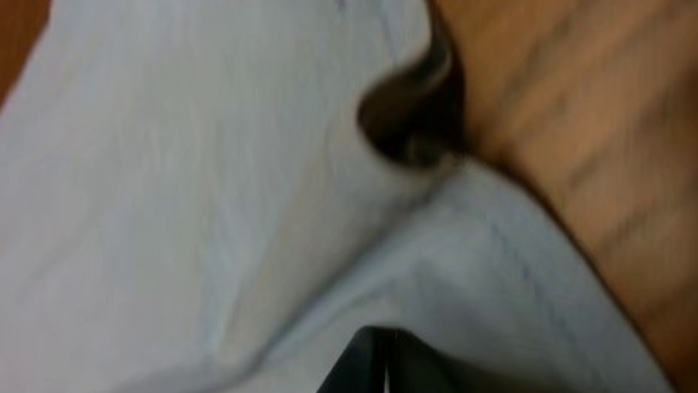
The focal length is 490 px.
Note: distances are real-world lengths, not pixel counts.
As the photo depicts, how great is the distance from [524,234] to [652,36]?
0.118 feet

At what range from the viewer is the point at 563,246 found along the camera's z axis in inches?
3.06

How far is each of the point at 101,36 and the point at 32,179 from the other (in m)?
0.074

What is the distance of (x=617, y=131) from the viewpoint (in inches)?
2.75

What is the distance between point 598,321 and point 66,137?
7.22 inches

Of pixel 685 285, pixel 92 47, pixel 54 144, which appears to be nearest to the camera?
pixel 685 285

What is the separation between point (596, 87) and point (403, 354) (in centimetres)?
5.2

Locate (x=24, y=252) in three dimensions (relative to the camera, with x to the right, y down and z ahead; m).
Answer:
(-0.132, 0.023, 0.210)

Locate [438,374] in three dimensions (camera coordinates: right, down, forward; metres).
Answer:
(0.013, 0.026, 0.072)

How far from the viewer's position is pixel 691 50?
0.209 feet

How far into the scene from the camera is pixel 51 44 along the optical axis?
18.3 centimetres

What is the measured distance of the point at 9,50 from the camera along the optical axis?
0.204 meters

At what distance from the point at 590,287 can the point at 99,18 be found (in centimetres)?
16.5

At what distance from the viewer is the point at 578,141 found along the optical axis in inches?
2.89

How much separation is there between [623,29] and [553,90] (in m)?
0.013

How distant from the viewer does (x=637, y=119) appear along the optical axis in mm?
68

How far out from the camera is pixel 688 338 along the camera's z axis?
2.73 inches

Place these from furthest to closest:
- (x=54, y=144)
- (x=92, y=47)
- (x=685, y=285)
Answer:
(x=54, y=144), (x=92, y=47), (x=685, y=285)

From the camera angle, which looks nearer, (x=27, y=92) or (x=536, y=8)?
(x=536, y=8)

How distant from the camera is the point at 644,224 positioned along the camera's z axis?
70mm

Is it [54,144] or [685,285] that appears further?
[54,144]

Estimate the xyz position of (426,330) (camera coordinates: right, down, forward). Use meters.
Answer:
(0.015, 0.026, 0.095)

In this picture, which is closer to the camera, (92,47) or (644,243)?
(644,243)
